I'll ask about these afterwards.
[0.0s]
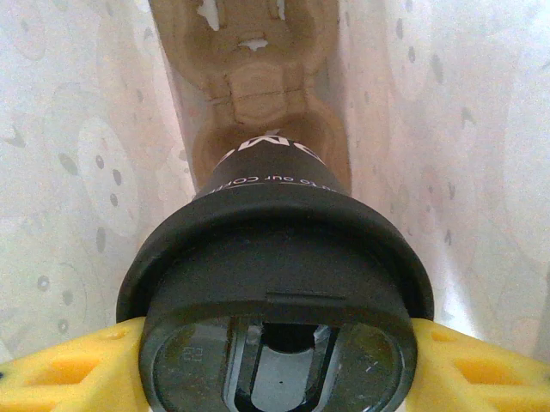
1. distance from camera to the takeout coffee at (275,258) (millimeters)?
71
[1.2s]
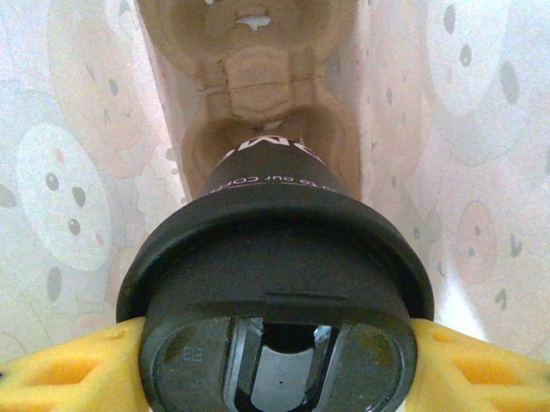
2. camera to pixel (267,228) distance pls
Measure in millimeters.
79
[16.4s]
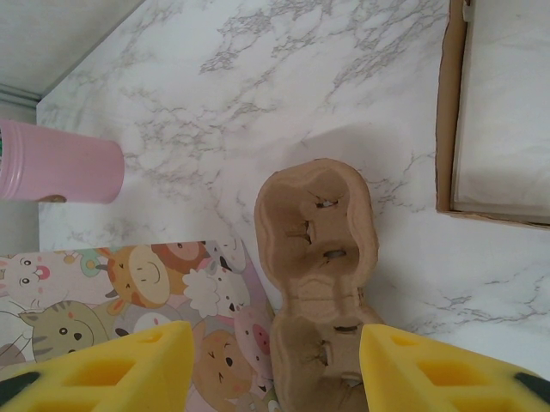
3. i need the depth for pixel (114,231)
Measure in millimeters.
544
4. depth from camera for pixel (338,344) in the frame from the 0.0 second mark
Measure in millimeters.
73
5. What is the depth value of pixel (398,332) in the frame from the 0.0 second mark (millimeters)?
70
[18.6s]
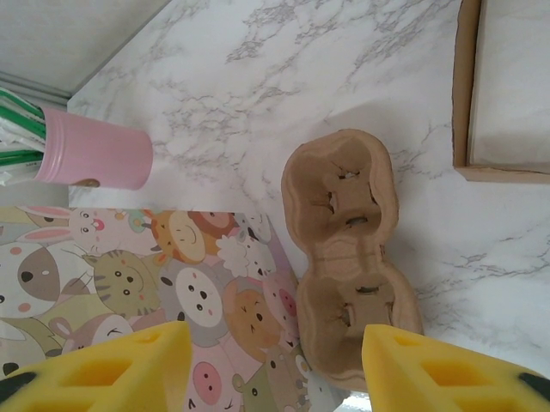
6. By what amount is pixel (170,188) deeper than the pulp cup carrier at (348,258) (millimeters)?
251
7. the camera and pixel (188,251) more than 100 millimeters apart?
yes
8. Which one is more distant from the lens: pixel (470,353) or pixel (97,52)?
pixel (97,52)
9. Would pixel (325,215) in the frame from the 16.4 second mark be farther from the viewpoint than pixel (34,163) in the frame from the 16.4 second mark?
no
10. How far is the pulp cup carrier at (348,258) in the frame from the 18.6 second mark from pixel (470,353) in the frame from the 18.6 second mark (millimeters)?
207
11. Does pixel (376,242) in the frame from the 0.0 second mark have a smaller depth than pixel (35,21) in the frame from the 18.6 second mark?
yes
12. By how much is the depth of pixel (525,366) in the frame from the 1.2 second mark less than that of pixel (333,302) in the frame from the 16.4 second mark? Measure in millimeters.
184
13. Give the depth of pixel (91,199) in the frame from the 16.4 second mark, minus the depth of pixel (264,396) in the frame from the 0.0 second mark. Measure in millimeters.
440
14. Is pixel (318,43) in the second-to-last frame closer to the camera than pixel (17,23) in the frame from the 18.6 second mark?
yes
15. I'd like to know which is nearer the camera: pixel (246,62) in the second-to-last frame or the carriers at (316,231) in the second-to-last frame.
carriers at (316,231) in the second-to-last frame
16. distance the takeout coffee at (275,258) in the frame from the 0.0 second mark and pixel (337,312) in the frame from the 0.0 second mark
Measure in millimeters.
17
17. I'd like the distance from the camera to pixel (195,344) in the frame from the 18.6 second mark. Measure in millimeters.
234
